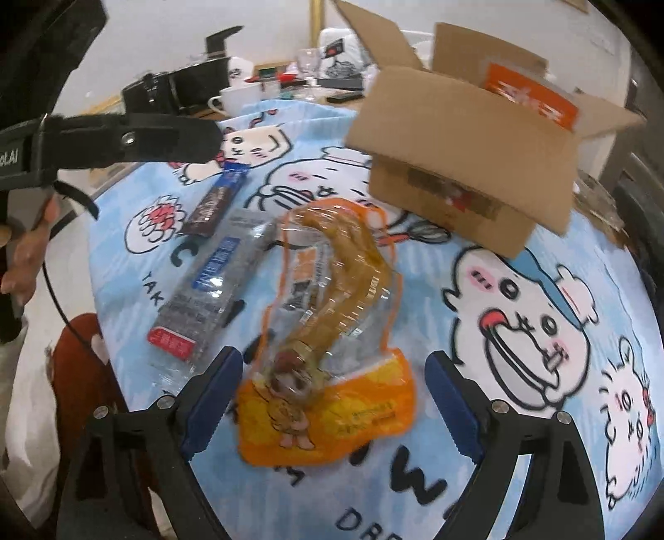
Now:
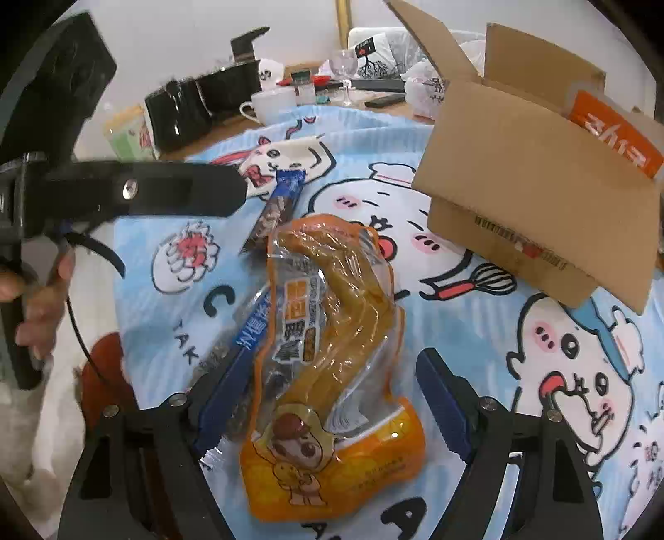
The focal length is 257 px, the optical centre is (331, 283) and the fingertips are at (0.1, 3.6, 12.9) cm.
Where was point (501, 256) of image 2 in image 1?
[434, 212]
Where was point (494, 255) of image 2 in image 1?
[427, 211]
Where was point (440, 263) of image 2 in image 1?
[377, 219]
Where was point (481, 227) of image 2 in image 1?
[413, 187]
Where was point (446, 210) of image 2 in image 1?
[382, 174]
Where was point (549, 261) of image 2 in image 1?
[480, 213]
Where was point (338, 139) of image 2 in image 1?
[295, 127]
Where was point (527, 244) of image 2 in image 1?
[456, 198]
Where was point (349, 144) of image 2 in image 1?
[305, 131]
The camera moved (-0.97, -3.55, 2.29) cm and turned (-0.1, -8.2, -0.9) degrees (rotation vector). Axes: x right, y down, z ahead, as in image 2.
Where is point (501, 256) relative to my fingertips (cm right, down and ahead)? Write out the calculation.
In image 1: (434, 212)
Lens distortion: large, but it has little effect on this depth
Corrected for the turn = (434, 212) rotated by (0.1, 8.2, 0.9) degrees = (481, 208)
Parallax in y = 208 - 256 = -48 px
Pixels from centre = 208 - 283 = -75 px
Depth = (focal length * move down - pixels from centre * move ahead) / parallax = (257 * (-3.55) - (-75) * 2.29) / (-48) = (-912.35 - (-171.75)) / (-48) = -740.6 / (-48) = 15.4 cm
Right of the camera ≈ 12.1 cm
Down from the camera ≈ -1.9 cm
From the fingertips = (right, down, depth) - fingertips = (12.1, -1.9, 15.4) - (0.1, 3.6, 12.9) = (12.0, -5.5, 2.5) cm
Between the fingers? no
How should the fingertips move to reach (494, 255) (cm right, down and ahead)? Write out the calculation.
In image 1: (427, 211)
Lens distortion: large, but it has little effect on this depth
Corrected for the turn = (427, 211) rotated by (0.1, 8.2, 0.9) degrees = (473, 208)
Parallax in y = 208 - 255 = -47 px
Pixels from centre = 208 - 283 = -75 px
Depth = (focal length * move down - pixels from centre * move ahead) / parallax = (257 * (-3.55) - (-75) * 2.29) / (-47) = (-912.35 - (-171.75)) / (-47) = -740.6 / (-47) = 15.8 cm
Right of the camera ≈ 11.8 cm
Down from the camera ≈ -2.0 cm
From the fingertips = (right, down, depth) - fingertips = (11.8, -2.0, 15.8) - (0.1, 3.6, 12.9) = (11.7, -5.6, 2.9) cm
Between the fingers? no
